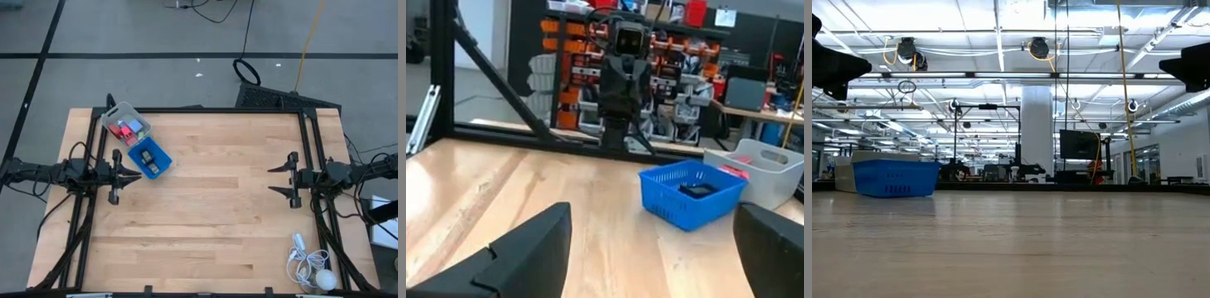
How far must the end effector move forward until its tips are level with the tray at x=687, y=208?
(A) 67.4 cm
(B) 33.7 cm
(B) 33.7 cm

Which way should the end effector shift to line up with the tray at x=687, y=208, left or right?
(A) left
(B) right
(B) right

